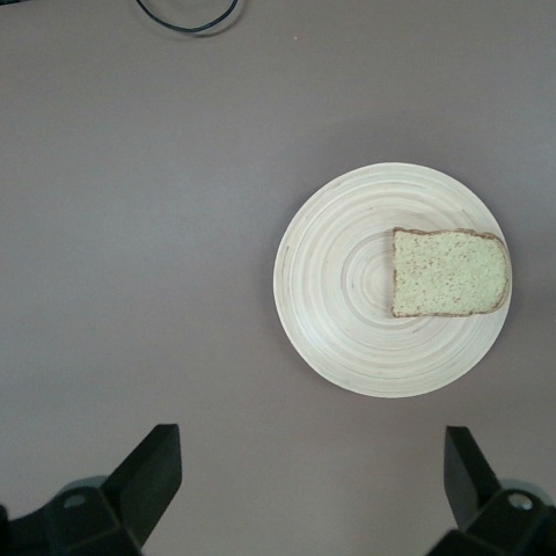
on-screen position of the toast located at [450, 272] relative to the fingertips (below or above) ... Above
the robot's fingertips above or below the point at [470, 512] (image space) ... Above
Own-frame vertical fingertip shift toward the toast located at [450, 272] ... Up
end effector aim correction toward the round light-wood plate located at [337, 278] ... 1 centimeter right, then 3 centimeters up
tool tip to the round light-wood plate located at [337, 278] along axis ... 45 centimeters
